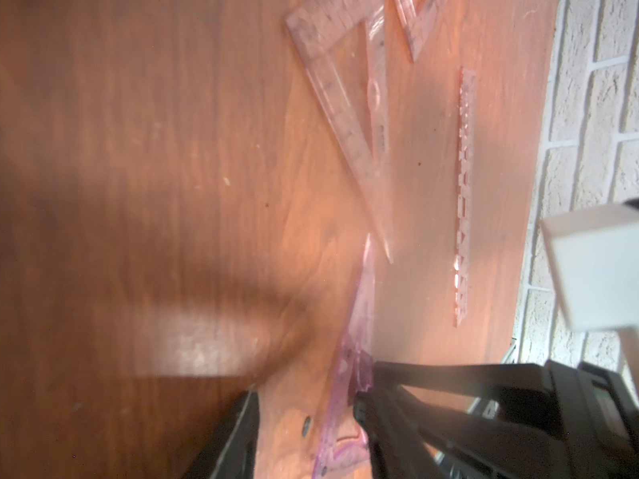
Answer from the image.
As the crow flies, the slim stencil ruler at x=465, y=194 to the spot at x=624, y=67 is 47.3 cm.
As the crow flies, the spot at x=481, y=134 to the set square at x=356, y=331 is 21.4 cm.
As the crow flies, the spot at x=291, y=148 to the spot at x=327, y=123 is 2.1 cm.
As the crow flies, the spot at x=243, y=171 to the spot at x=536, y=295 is 63.9 cm.
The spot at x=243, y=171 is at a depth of 8.6 cm.
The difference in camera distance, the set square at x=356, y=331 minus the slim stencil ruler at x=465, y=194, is -9.4 cm.
